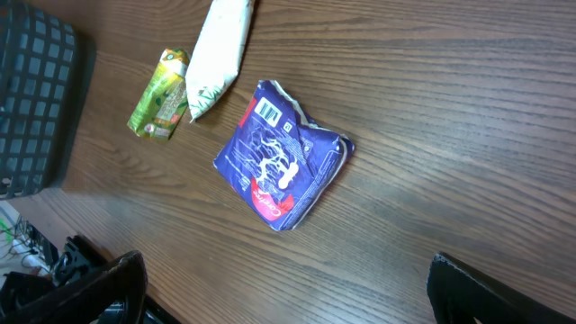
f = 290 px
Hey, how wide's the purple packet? I'd say 4.8 inches.
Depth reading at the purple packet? 12.2 inches or so.
